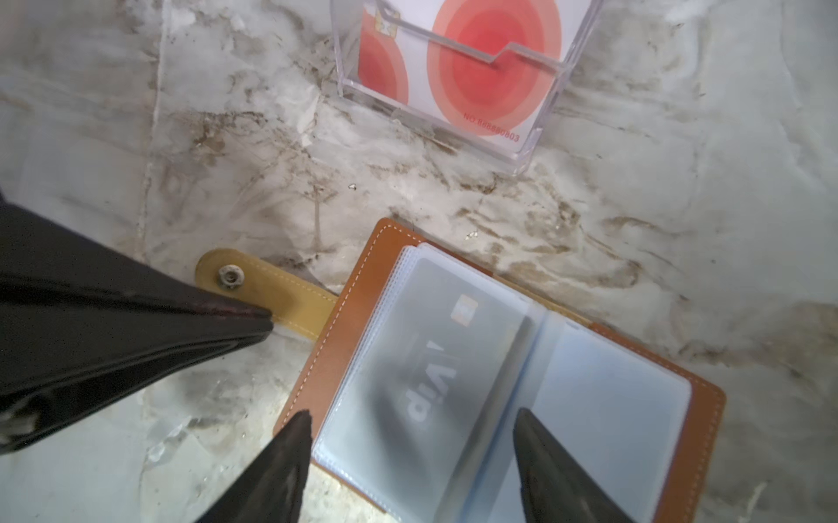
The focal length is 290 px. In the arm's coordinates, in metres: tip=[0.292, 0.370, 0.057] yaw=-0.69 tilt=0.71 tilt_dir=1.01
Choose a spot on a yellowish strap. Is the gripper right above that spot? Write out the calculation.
Yellowish strap: at (301, 306)
Spot straight below the gripper: (417, 406)
Gap right in the image ≈ -0.052 m
Gap up in the image ≈ 0.040 m
Image right, in the arm's axes = (cos(yaw), sin(yaw)) = (cos(-0.69), sin(-0.69)) = (0.771, -0.637)
Image up, in the arm's axes = (-sin(yaw), cos(yaw)) = (0.637, 0.771)
Move = gap right · image right + gap up · image up = -0.052 · (0.771, -0.637) + 0.040 · (0.637, 0.771) = (-0.015, 0.064) m
Goal = tip + move = (0.292, 0.370) + (-0.015, 0.064) = (0.277, 0.434) m
Length of the move = √((-0.015)² + 0.064²) = 0.066 m
Lined up (within 0.02 m)? 0.066 ≥ 0.02, so no
